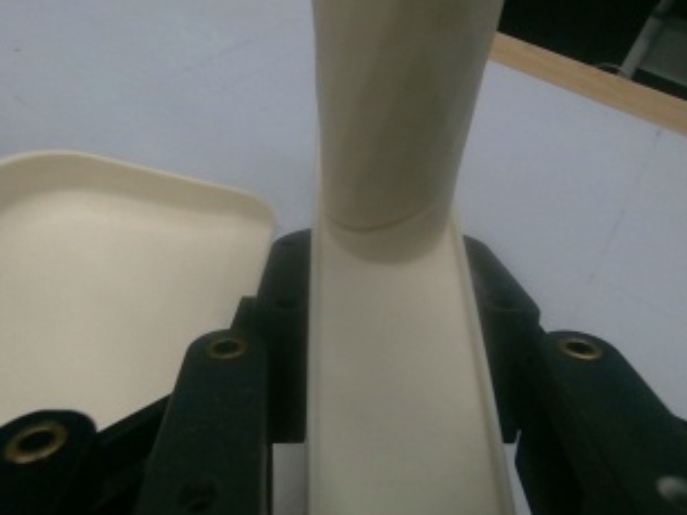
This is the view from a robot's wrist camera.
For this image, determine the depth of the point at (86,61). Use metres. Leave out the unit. 0.274
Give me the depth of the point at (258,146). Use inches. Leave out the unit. 9.3
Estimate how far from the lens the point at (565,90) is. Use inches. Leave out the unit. 12.2
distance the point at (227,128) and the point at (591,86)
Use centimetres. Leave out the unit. 27.3
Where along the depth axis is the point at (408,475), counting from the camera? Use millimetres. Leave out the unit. 64
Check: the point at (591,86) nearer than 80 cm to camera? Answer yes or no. Yes
